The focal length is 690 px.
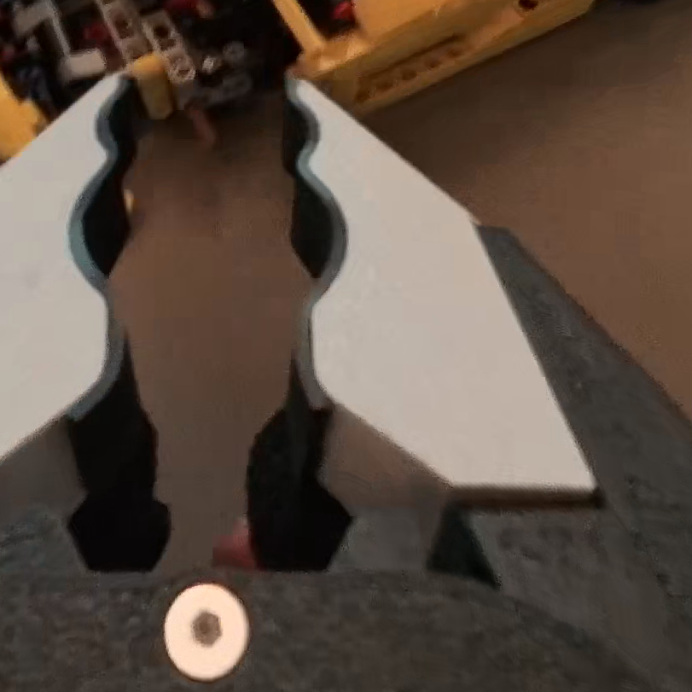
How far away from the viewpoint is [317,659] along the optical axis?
56mm

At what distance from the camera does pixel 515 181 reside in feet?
0.673

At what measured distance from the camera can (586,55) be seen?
8.60 inches

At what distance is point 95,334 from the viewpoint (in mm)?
77

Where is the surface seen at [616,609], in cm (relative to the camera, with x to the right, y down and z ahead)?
(2.0, 1.9, 6.7)

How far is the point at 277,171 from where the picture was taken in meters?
0.200

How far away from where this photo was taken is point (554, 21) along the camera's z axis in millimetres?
210

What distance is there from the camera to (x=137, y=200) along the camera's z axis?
0.193 metres

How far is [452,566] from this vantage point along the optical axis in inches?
2.99

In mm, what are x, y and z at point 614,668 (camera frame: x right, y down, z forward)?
(17, 20, 60)

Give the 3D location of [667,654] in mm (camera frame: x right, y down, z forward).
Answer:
(23, 21, 65)

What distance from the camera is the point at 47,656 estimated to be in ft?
0.174
